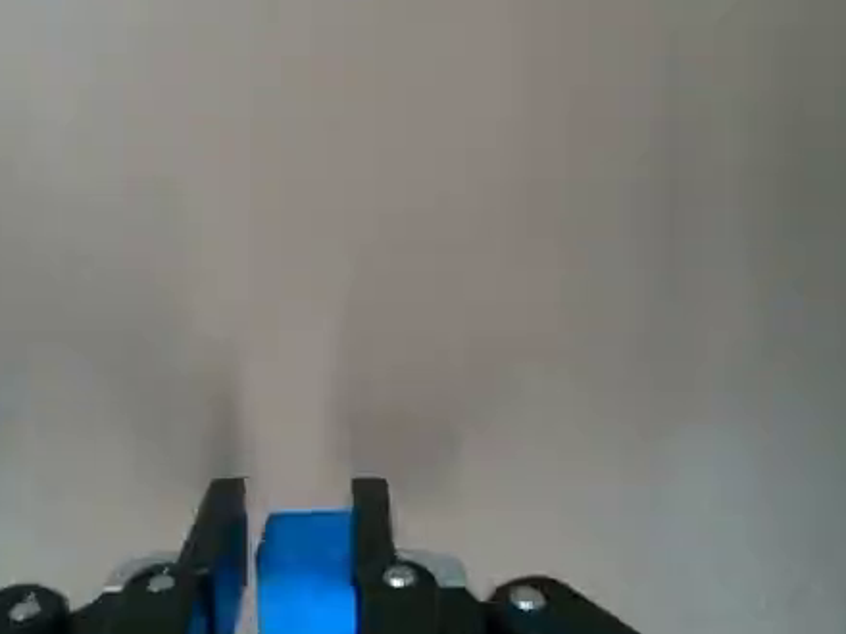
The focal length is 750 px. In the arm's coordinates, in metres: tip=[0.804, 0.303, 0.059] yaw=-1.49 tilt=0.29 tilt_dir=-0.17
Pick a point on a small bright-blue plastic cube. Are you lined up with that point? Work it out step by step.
Small bright-blue plastic cube: at (304, 573)
Where the gripper would land: (303, 511)
Offset right in the image ≈ 0.000 m
Offset up in the image ≈ -0.009 m
Image right, in the arm's axes = (cos(yaw), sin(yaw)) = (cos(-1.49), sin(-1.49)) = (0.081, -0.997)
Image up, in the arm's axes = (-sin(yaw), cos(yaw)) = (0.997, 0.081)
Move = offset right · image right + offset up · image up = 0.000 · (0.081, -0.997) + (-0.009) · (0.997, 0.081) = (-0.009, -0.001) m
Goal = tip + move = (0.804, 0.303) + (-0.009, -0.001) = (0.795, 0.302) m
Length of the move = √((-0.009)² + (-0.001)²) = 0.009 m
Lined up (within 0.02 m)? 0.009 < 0.02, so yes
